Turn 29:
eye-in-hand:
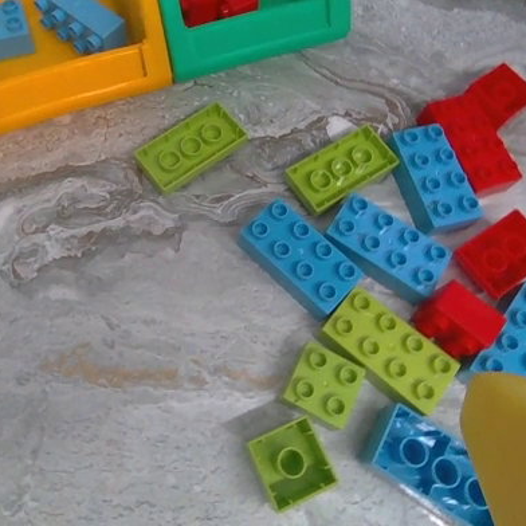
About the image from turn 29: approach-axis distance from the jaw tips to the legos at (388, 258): 0.175 meters
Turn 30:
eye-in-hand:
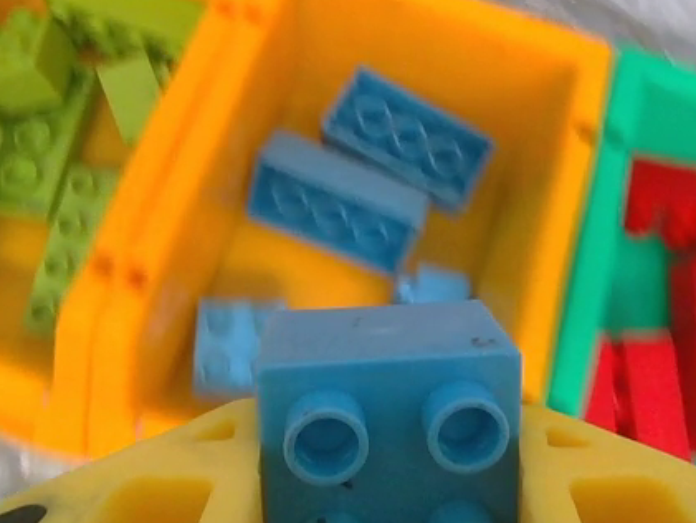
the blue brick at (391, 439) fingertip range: 0.026 meters
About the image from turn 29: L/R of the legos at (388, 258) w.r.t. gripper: right
